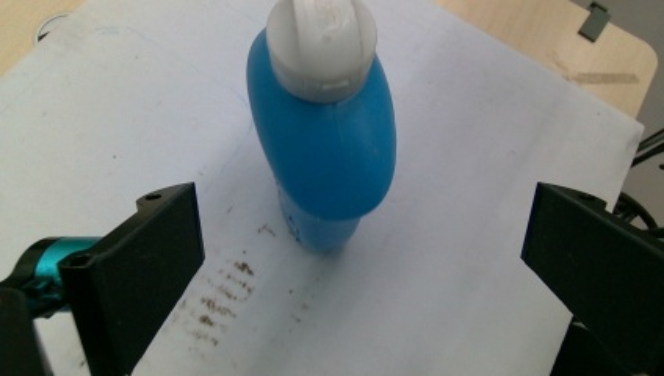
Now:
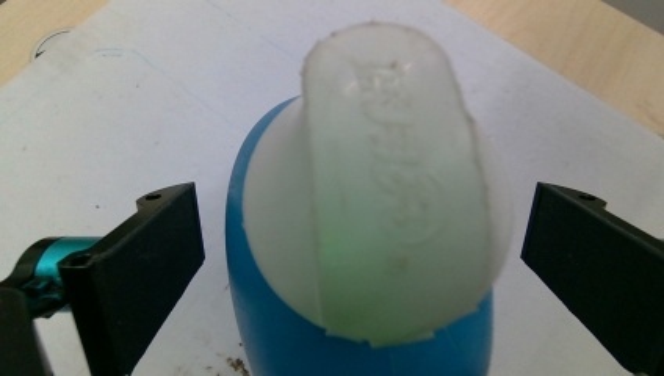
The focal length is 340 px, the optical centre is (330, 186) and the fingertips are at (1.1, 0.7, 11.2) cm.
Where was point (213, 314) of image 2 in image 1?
[220, 231]
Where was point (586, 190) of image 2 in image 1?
[506, 118]
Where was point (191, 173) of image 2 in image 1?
[191, 125]
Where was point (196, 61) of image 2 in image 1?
[185, 34]
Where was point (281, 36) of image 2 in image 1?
[253, 9]
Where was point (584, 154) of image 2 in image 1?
[504, 92]
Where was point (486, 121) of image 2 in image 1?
[427, 71]
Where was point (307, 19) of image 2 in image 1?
out of view
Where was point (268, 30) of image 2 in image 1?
[242, 5]
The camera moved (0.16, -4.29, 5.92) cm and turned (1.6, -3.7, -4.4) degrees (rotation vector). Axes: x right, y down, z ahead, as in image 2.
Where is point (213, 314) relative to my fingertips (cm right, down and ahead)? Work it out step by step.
Match in image 1: (220, 231)
Lens distortion: small
Corrected for the turn = (220, 231) rotated by (-1.6, 3.7, 4.4) degrees = (240, 232)
Shift in y = 232 − 314 = -82 px
Pixels from centre = 232 − 186 = 46 px
Depth = (focal length × move down − pixels from centre × move ahead) / shift = (340 × (-4.29) − 46 × 5.92) / (-82) = (-1458.6 − 272.32) / (-82) = -1730.92 / (-82) = 21.1 cm
Right of the camera = (x − centre x) × depth / focal length = (213 − 330) × 21.1 / 340 = -7.3 cm
Down from the camera = (y − centre y) × depth / focal length = (314 − 186) × 21.1 / 340 = 7.9 cm
Offset = (right, down, depth) − fingertips = (-7.3, 7.9, 21.1) − (1.1, 0.7, 11.2) = (-8.4, 7.2, 9.9) cm
Between the fingers? no
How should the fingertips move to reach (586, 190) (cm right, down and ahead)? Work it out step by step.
Match in image 1: (506, 118)
Lens distortion: small
Corrected for the turn = (506, 118) rotated by (-1.6, 3.7, 4.4) degrees = (538, 140)
Shift in y = 140 − 190 = -50 px
Pixels from centre = 140 − 186 = -46 px
Depth = (focal length × move down − pixels from centre × move ahead) / shift = (340 × (-4.29) − (-46) × 5.92) / (-50) = (-1458.6 − (-272.32)) / (-50) = -1186.28 / (-50) = 23.7 cm
Right of the camera ≈ 18.0 cm
Down from the camera ≈ 0.2 cm
Offset = (right, down, depth) − fingertips = (18.0, 0.2, 23.7) − (1.1, 0.7, 11.2) = (16.9, -0.5, 12.5) cm
Between the fingers? no
